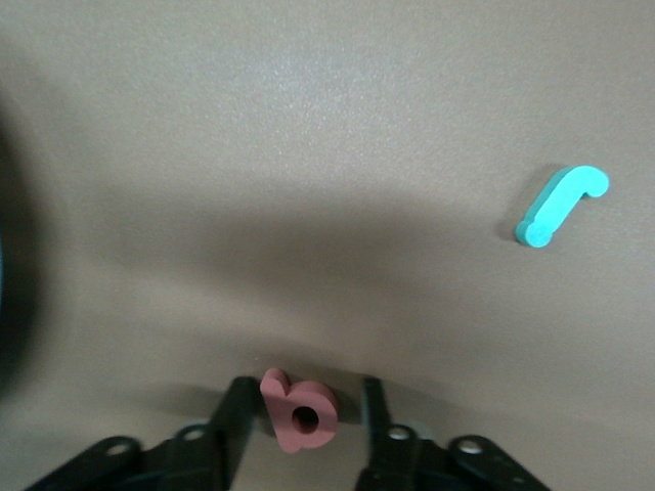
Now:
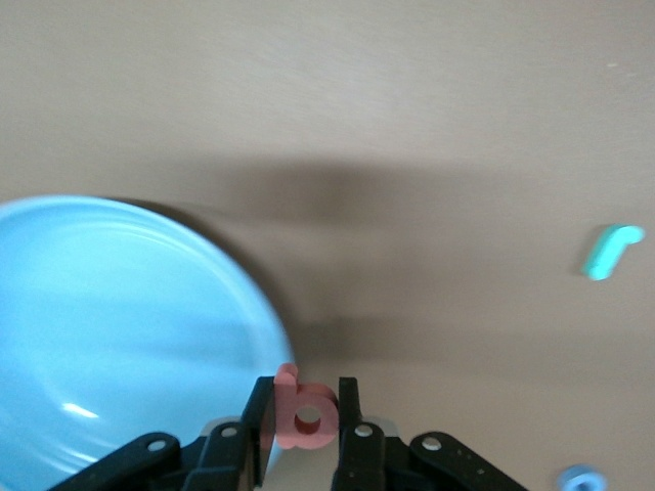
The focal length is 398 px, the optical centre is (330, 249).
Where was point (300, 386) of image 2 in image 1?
moved
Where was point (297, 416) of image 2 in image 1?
moved
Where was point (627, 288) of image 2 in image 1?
[577, 281]
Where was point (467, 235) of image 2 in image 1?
[344, 140]
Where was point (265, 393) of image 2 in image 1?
on the gripper
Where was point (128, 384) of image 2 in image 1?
out of view
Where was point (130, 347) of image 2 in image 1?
out of view
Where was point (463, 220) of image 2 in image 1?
[340, 114]
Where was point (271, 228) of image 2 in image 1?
[40, 62]
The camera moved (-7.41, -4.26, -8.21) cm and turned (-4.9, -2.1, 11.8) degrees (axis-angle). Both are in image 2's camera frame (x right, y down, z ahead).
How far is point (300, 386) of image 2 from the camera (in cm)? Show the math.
In image 1: it moved, so can't triangulate
Depth by eye ~ 15.6 cm
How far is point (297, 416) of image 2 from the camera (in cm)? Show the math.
In image 1: it moved, so can't triangulate
Depth by eye ~ 15.7 cm
